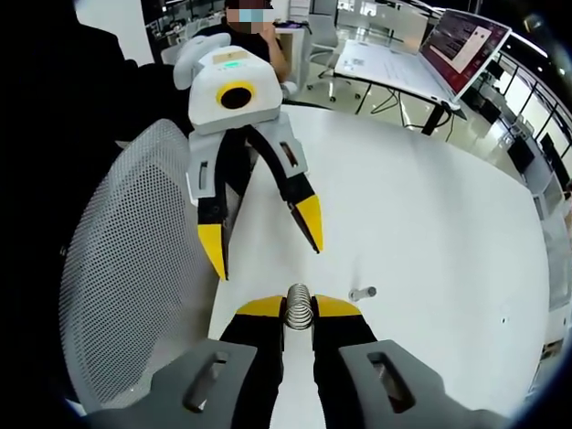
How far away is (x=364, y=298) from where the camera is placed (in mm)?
225

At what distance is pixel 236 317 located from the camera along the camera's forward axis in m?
0.079

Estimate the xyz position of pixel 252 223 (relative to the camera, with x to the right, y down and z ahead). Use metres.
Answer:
(-0.049, 0.013, 0.280)

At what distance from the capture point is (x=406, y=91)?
0.248m

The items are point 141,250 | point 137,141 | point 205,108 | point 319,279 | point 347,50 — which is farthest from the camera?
point 347,50

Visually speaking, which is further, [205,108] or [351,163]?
[351,163]

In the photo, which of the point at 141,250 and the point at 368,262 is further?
the point at 368,262

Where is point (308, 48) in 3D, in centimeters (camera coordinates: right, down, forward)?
(22.9, -180.8, 151.4)

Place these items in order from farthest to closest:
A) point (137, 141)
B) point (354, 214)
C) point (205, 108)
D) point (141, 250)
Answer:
1. point (354, 214)
2. point (141, 250)
3. point (137, 141)
4. point (205, 108)

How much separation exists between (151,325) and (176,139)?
0.227m

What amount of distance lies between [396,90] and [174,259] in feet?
1.458

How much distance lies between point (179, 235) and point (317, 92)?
7.223 ft

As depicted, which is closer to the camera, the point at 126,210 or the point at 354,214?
the point at 126,210

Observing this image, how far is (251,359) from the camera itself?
5.1 centimetres

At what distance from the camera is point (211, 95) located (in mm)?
108

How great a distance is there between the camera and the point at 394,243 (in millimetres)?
261

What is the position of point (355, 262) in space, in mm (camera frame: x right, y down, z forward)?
(96, 66, 250)

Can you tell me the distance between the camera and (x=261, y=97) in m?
0.126

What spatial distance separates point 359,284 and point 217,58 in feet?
0.947

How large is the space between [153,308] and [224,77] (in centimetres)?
24.8

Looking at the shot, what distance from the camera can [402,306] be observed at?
215 mm

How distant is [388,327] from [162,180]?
340mm

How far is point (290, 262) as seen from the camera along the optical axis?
25.3 cm
